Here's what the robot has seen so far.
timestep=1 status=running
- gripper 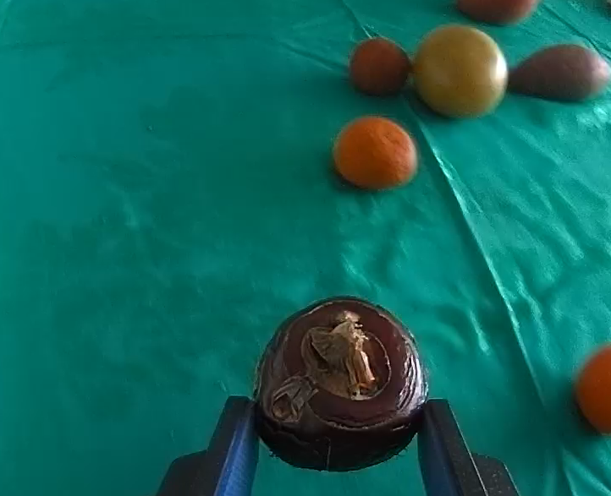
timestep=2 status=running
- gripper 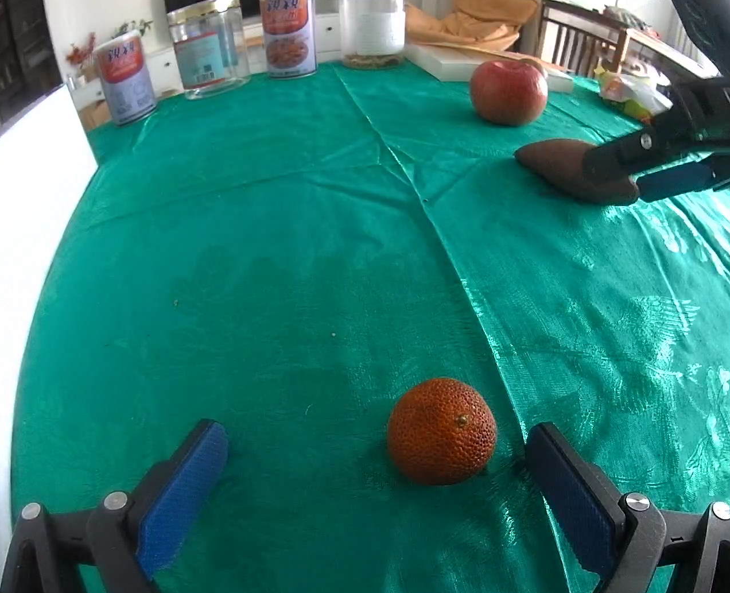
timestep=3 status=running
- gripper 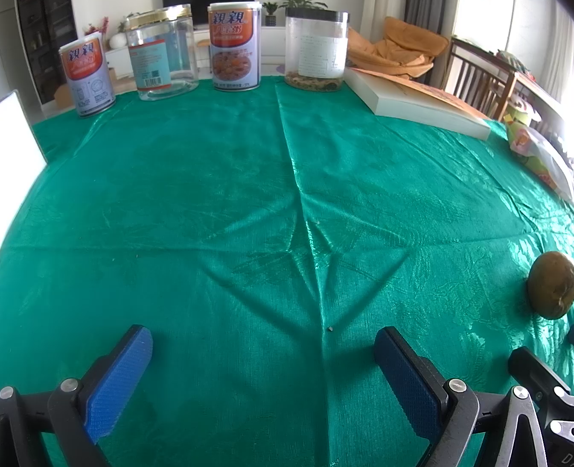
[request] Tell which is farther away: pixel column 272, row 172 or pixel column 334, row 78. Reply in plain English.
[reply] pixel column 334, row 78
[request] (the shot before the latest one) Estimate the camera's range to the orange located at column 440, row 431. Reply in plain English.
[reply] 8.6 cm, roughly.
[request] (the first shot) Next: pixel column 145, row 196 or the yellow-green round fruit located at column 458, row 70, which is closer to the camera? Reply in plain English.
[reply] Going with pixel column 145, row 196.
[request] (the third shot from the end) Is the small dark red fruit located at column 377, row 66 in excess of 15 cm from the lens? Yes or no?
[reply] Yes
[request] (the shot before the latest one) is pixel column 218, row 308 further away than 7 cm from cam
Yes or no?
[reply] Yes
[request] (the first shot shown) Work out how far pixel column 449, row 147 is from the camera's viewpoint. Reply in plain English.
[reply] Approximately 24.8 cm.
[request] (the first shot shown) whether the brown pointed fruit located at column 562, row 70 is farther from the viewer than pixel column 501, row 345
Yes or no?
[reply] Yes
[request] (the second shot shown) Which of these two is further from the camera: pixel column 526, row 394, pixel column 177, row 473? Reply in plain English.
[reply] Pixel column 526, row 394, it's more distant.
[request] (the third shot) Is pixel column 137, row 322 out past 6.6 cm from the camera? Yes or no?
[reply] Yes
